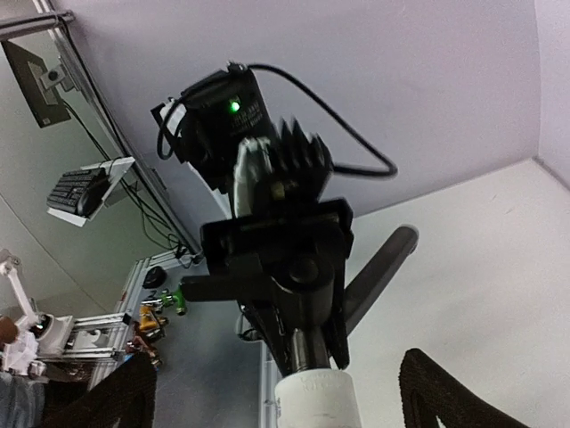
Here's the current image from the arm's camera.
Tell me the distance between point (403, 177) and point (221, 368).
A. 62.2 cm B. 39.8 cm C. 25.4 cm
A
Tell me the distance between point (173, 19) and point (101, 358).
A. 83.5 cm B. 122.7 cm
A
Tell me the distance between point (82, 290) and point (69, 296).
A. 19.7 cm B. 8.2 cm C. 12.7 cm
C
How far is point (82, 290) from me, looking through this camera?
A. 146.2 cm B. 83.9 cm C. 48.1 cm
A
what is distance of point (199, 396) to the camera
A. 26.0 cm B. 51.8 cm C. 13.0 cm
B
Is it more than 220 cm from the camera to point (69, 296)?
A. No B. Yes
A
